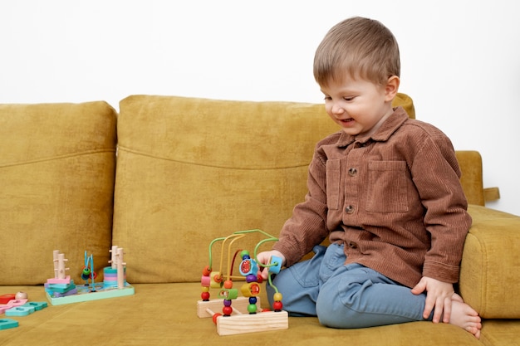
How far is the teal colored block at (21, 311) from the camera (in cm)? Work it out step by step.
Opposite edges: (4, 311), (34, 311)
Physical size ≈ 7.0 cm
Size in pixels = 34 - 4 = 30 px
Focal length ≈ 610 px
Distance from the camera = focal length * physical size / size in pixels = 610 * 7.0 / 30 = 142.3 cm
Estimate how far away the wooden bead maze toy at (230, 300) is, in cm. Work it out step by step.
Opposite edges: (242, 230), (242, 333)
Physical size ≈ 22.3 cm
Size in pixels = 333 - 230 = 103 px
Distance from the camera = focal length * physical size / size in pixels = 610 * 22.3 / 103 = 132.1 cm
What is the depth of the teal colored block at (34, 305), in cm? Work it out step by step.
Opposite edges: (23, 306), (47, 306)
Physical size ≈ 6.0 cm
Size in pixels = 47 - 23 = 24 px
Distance from the camera = focal length * physical size / size in pixels = 610 * 6.0 / 24 = 152.5 cm
